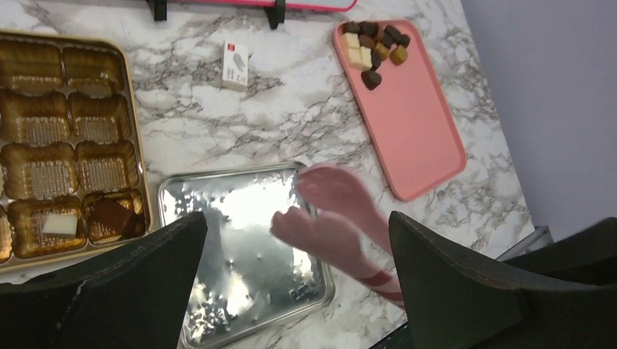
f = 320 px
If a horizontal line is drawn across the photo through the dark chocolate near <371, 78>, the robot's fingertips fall below it.
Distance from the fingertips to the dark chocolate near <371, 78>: 41.1 cm.
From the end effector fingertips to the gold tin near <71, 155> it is 24.0 cm.
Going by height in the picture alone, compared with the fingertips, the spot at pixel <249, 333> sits lower.
